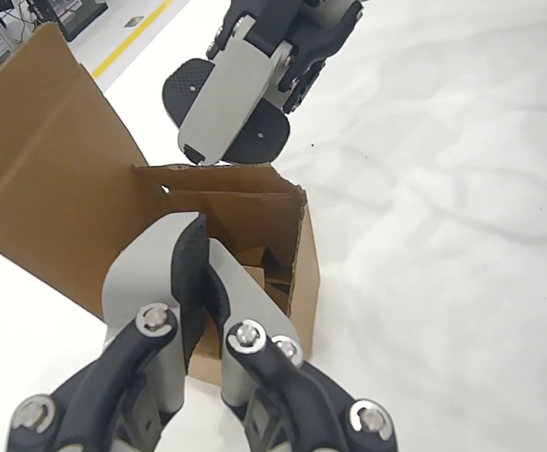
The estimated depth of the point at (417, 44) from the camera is 0.354 m.
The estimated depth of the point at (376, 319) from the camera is 0.211 m.
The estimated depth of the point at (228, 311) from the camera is 0.094 m.
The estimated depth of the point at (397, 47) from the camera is 0.357 m.
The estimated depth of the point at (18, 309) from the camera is 0.262 m.
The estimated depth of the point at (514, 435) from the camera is 0.168 m.
